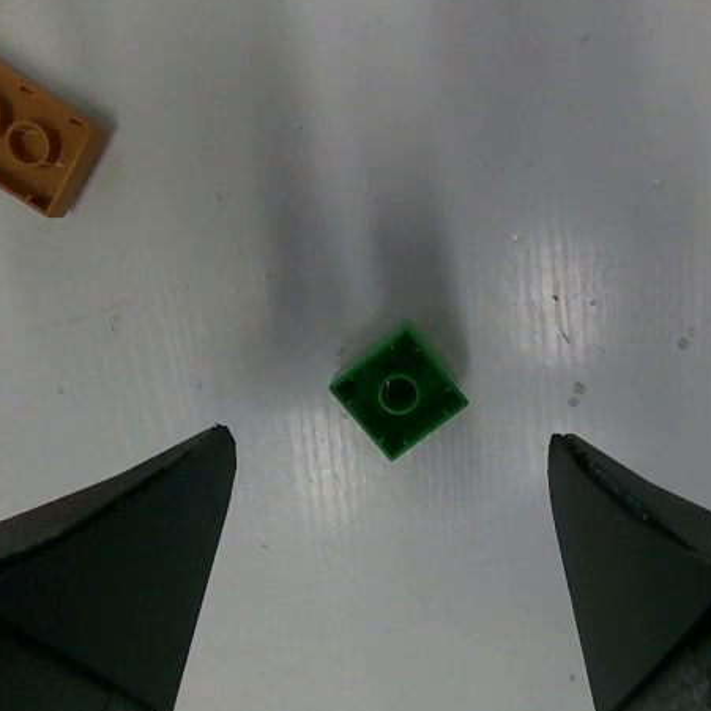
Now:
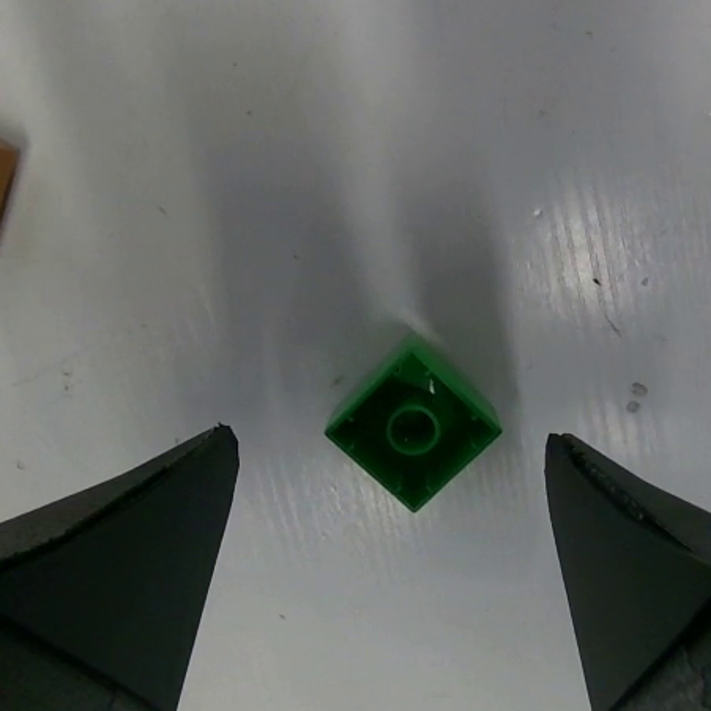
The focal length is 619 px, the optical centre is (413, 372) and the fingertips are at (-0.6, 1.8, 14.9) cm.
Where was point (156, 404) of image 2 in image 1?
[189, 352]
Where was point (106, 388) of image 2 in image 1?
[147, 334]
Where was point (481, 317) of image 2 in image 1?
[461, 314]
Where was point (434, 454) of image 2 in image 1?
[412, 416]
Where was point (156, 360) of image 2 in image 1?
[194, 316]
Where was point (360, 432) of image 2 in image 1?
[357, 391]
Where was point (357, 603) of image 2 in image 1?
[329, 539]
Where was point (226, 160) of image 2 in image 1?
[277, 162]
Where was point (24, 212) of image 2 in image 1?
[102, 181]
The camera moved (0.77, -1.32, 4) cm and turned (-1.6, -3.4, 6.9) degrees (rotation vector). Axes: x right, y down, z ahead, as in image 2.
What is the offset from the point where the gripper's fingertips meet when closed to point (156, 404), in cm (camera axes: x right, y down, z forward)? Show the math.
Match in image 1: (189, 352)
Lens distortion: small
With the camera's turn undone = (189, 352) rotated by (1.6, 3.4, -6.9) degrees = (228, 360)
Shift in x = 228 - 156 = 72 px
Pixels from centre = 228 - 413 = -185 px
Depth = (focal length * move right - pixels from centre * move ahead) / shift = (619 * 0.77 - (-185) * 4) / 72 = (476.63 - (-740)) / 72 = 1216.63 / 72 = 16.9 cm
Right of the camera = (x - centre x) * depth / focal length = (156 - 413) * 16.9 / 619 = -7.0 cm
Down from the camera = (y - centre y) * depth / focal length = (404 - 372) * 16.9 / 619 = 0.9 cm
Offset = (right, down, depth) - fingertips = (-7.0, 0.9, 16.9) - (-0.6, 1.8, 14.9) = (-6.4, -0.9, 2.0) cm
Would closing now pinch that exact spot? no
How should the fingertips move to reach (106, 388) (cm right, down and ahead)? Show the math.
Match in image 1: (147, 334)
Lens distortion: small
With the camera's turn undone = (147, 334) rotated by (1.6, 3.4, -6.9) degrees = (185, 347)
Shift in x = 185 - 106 = 79 px
Pixels from centre = 185 - 413 = -228 px
Depth = (focal length * move right - pixels from centre * move ahead) / shift = (619 * 0.77 - (-228) * 4) / 79 = (476.63 - (-912)) / 79 = 1388.63 / 79 = 17.6 cm
Right of the camera = (x - centre x) * depth / focal length = (106 - 413) * 17.6 / 619 = -8.7 cm
Down from the camera = (y - centre y) * depth / focal length = (388 - 372) * 17.6 / 619 = 0.5 cm
Offset = (right, down, depth) - fingertips = (-8.7, 0.5, 17.6) - (-0.6, 1.8, 14.9) = (-8.1, -1.3, 2.7) cm
Would closing now pinch that exact spot? no
